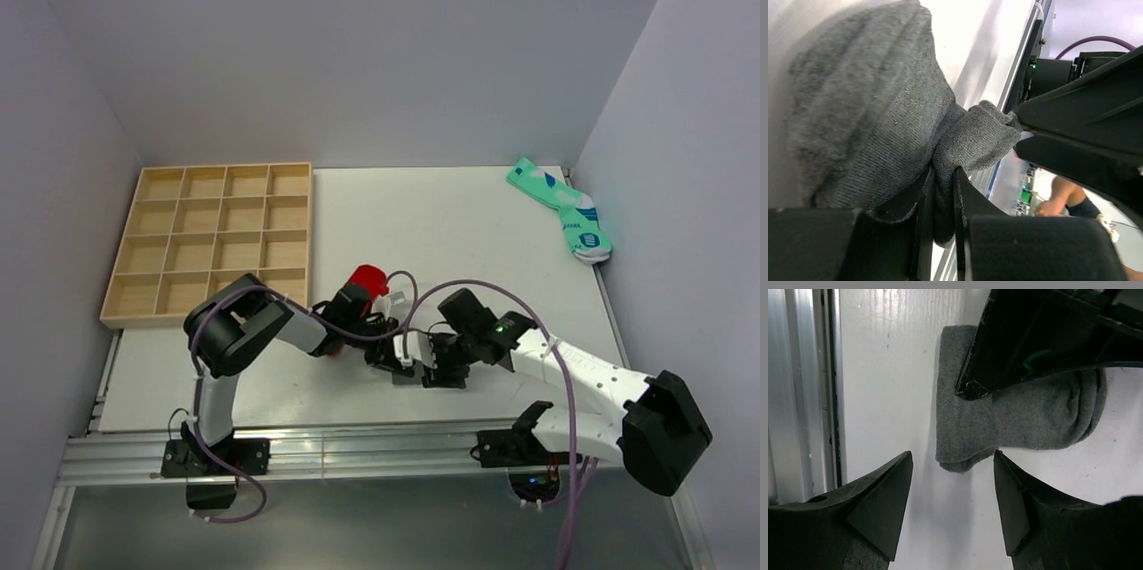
the grey sock seen at (867, 111) horizontal offset from tool tip:
2.5 cm left.
the grey sock seen at (867, 111) camera distance:
8.1 cm.
